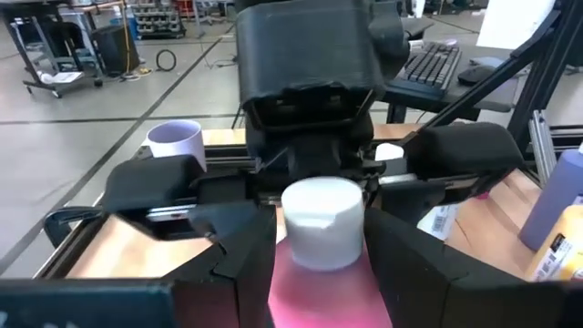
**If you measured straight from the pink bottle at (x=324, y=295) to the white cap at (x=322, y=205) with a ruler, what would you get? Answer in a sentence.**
The distance from the pink bottle at (x=324, y=295) to the white cap at (x=322, y=205) is 3.0 centimeters.

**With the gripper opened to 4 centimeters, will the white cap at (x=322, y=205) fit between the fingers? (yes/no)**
Yes.

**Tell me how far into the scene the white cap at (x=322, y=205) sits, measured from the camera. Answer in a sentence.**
The distance between the lens and the white cap at (x=322, y=205) is 9.3 centimeters.

